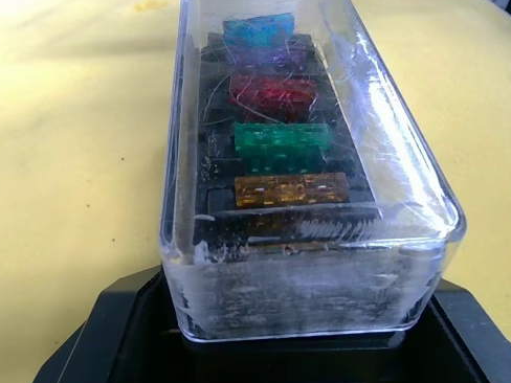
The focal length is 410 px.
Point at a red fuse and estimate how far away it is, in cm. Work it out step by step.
Location: (282, 99)
Edges: (231, 97), (315, 100)
Size in the image = sqrt((315 - 231)**2 + (100 - 97)**2) = 84 px
Physical size ~ 1.8 cm
Distance from the camera = focal length * physical size / size in the image = 410 * 1.8 / 84 = 8.8 cm
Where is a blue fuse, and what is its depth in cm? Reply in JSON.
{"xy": [270, 29], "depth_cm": 10.9}
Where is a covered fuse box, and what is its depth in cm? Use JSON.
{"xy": [314, 221], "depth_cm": 6.0}
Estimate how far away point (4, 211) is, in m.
0.129
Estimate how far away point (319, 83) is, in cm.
9.2
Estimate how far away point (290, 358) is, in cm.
7.0
